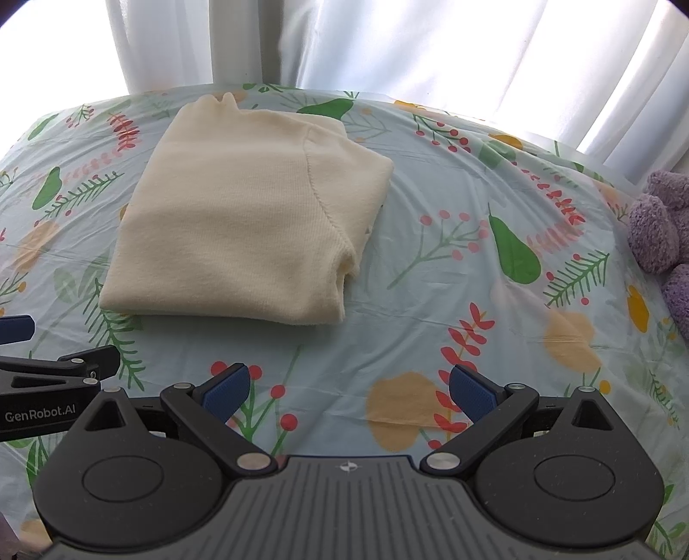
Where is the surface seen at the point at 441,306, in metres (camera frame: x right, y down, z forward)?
(0.078, 0.013, 0.265)

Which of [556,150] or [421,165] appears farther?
[556,150]

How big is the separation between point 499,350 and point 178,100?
541 mm

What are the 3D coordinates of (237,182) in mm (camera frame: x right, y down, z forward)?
(-93, -90, 244)

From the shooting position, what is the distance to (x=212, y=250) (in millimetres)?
217

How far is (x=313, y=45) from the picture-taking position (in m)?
0.390

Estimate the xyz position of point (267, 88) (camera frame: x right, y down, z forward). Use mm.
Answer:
(-126, -313, 413)

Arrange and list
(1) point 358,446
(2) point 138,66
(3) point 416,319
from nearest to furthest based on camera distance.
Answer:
(1) point 358,446 → (3) point 416,319 → (2) point 138,66

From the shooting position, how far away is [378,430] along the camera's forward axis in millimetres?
209

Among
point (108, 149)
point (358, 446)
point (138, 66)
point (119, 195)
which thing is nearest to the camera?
point (358, 446)

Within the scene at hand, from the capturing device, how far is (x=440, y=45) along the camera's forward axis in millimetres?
377

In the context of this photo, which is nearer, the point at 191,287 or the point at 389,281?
the point at 191,287

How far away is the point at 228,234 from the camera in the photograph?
22.4 centimetres

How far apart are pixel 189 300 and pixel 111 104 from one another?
48.7cm

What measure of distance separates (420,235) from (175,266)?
21.8 cm

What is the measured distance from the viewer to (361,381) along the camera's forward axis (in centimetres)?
22.6

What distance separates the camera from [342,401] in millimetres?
216

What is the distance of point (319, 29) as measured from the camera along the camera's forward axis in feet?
1.196

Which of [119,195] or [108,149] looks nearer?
[119,195]

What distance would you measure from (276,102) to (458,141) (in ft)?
0.840

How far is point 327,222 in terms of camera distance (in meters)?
0.229

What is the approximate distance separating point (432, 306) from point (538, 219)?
0.203 meters

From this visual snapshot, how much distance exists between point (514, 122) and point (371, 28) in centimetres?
29.9
